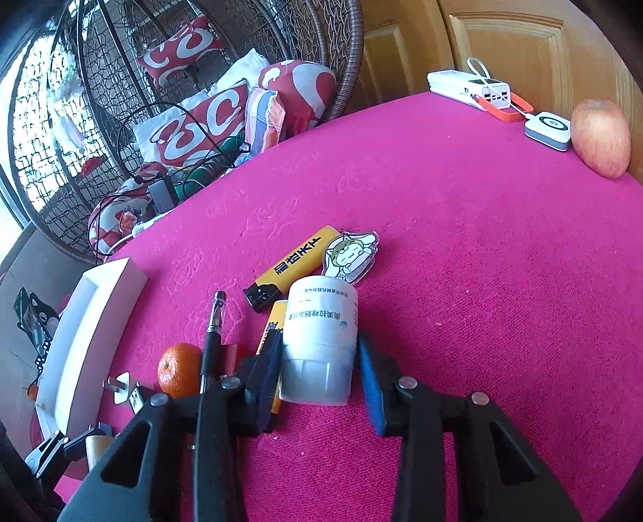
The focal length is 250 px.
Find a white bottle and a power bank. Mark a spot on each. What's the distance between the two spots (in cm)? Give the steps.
White bottle: pixel (321, 321), depth: about 10.5 cm
Power bank: pixel (466, 88), depth: about 23.8 cm
Gap across the image: about 35.9 cm
Depth gap = 23.8 - 10.5 = 13.3 cm
Total distance = sqrt(gap across the image^2 + depth gap^2) = sqrt(35.9^2 + 13.3^2) = 38.3 cm
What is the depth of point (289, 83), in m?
0.311
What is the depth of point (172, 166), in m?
0.640
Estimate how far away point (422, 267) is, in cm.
14.1
